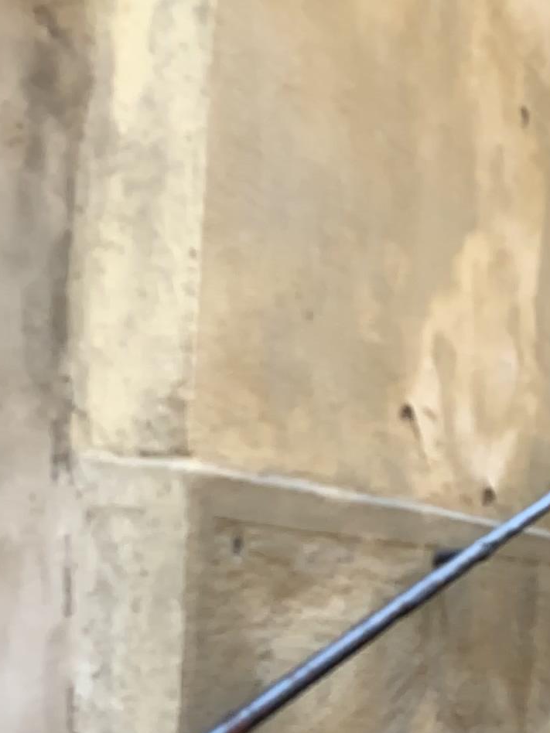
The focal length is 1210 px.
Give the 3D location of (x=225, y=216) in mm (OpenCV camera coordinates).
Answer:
(-57, -175, 1450)

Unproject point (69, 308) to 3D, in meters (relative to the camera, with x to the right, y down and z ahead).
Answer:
(-0.24, -0.07, 1.42)

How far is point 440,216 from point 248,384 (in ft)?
2.34

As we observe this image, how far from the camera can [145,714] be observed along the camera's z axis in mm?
1259

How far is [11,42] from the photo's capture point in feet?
4.65

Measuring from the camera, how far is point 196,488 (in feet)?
4.33

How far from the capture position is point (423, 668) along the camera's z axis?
183 cm

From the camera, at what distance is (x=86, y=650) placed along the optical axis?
1.31 metres

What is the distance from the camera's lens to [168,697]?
1.26m

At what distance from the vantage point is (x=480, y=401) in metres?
2.17

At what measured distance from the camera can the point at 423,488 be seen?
1.91 meters

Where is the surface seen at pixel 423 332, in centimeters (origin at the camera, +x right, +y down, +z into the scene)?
(24, -5, 195)

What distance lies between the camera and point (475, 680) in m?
2.02
